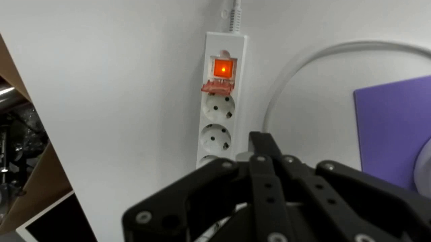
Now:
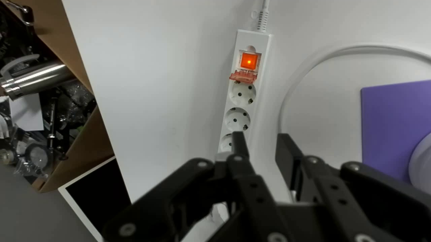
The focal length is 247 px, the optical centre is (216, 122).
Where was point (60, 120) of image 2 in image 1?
[16, 149]
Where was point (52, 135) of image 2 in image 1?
[4, 169]
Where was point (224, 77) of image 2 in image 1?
[194, 89]
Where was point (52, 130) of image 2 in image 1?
[4, 163]
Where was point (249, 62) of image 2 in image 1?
[223, 69]
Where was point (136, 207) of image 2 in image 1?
on the gripper
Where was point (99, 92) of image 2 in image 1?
[47, 117]
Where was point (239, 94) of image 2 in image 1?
[215, 107]
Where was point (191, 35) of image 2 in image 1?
[152, 43]
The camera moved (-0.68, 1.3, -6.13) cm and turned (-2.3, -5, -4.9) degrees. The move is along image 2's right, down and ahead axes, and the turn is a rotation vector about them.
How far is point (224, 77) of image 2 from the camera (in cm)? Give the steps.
Same point in image 1: (194, 89)
Lens distortion: small
Without the rotation = (194, 89) rotated by (2.3, 5, 4.9) degrees = (219, 78)
Shift in x = 219 − 224 = -5 px, too small to triangulate
Estimated depth ≈ 39.6 cm
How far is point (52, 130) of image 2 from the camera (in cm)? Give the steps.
Same point in image 1: (4, 163)
Lens distortion: small
Without the rotation = (4, 163) rotated by (2.3, 5, 4.9) degrees = (38, 134)
Shift in x = 38 − 52 = -14 px
Pixels from centre = 38 − 216 = -178 px
Depth = (focal length × move right − pixels from centre × move ahead) ÷ shift = (247 × (-0.68) − (-178) × (-6.13)) ÷ (-14) = (-167.96 − 1091.14) ÷ (-14) = -1259.1 ÷ (-14) = 89.9 cm
